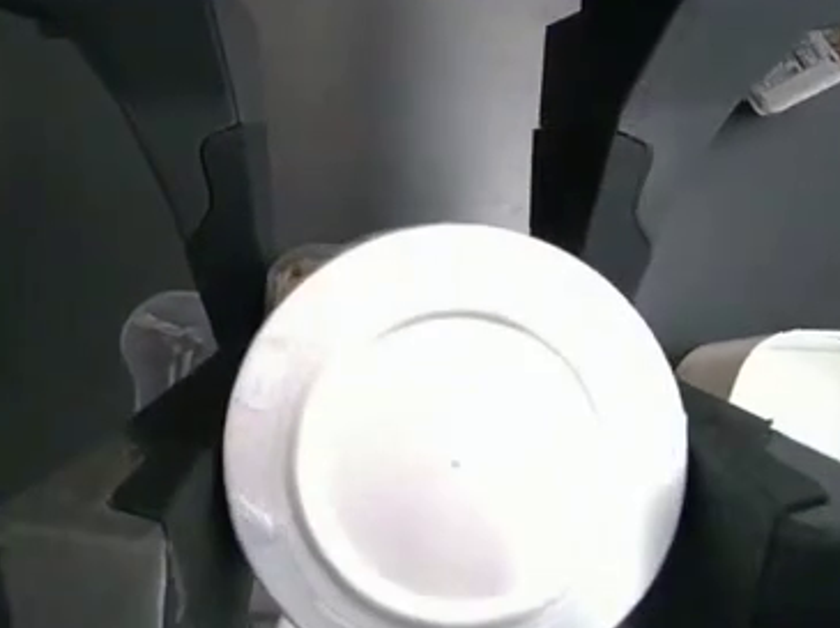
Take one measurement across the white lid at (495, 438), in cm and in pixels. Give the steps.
True size ≈ 4.5 cm
Edges: (226, 438), (684, 438)
Size in pixels = 684 - 226 = 458 px
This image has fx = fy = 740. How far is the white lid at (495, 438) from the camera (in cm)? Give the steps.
Distance = focal length × true size / size in pixels = 740 × 4.5 / 458 = 7.3 cm
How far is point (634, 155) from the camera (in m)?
0.102
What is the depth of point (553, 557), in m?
0.069
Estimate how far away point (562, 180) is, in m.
0.119
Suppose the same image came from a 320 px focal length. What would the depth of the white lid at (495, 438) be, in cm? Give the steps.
Distance = focal length × true size / size in pixels = 320 × 4.5 / 458 = 3.1 cm
